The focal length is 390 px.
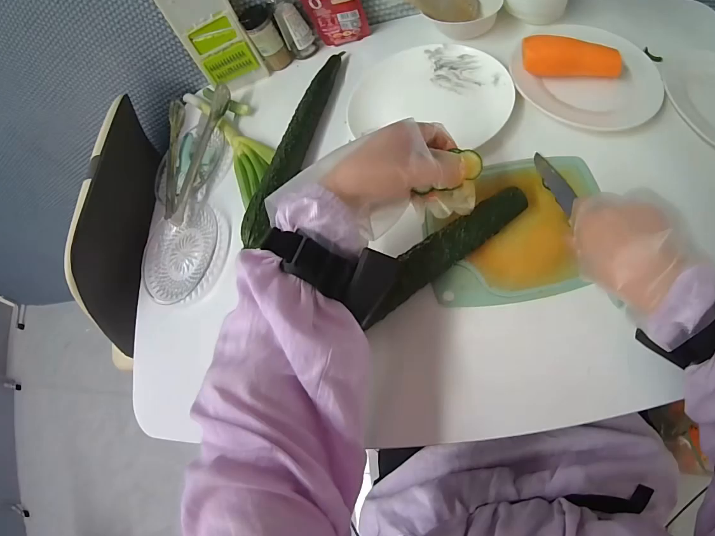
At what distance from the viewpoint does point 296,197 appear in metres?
0.274

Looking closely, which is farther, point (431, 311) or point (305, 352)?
point (431, 311)

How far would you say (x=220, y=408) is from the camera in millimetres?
238

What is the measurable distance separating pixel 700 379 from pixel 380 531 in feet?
1.340

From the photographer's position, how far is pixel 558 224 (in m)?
0.339

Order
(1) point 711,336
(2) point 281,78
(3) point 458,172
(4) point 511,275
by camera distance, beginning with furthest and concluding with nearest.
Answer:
1. (2) point 281,78
2. (4) point 511,275
3. (3) point 458,172
4. (1) point 711,336

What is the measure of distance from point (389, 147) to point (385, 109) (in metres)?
0.197

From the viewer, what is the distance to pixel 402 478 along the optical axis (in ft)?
1.522

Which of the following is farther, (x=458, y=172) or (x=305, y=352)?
(x=458, y=172)

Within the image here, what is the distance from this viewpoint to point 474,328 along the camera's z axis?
34.0cm

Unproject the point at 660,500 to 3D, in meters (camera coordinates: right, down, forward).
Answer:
(0.356, 0.290, 0.305)

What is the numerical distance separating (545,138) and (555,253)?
0.463ft

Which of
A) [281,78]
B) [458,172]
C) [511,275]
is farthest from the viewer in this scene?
[281,78]

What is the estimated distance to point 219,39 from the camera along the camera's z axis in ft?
1.730

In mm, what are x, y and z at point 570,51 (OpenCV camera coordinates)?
(238, -259, 357)

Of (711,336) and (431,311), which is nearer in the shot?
(711,336)

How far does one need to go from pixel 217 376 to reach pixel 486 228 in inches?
9.96

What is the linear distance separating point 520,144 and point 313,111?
26.5 cm

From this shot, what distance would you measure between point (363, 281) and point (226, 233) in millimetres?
276

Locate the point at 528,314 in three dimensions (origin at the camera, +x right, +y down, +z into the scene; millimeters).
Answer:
(153, 42, 327)

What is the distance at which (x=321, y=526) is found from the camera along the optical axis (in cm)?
22.5

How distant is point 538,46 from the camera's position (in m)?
0.370

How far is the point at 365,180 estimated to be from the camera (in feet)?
0.904
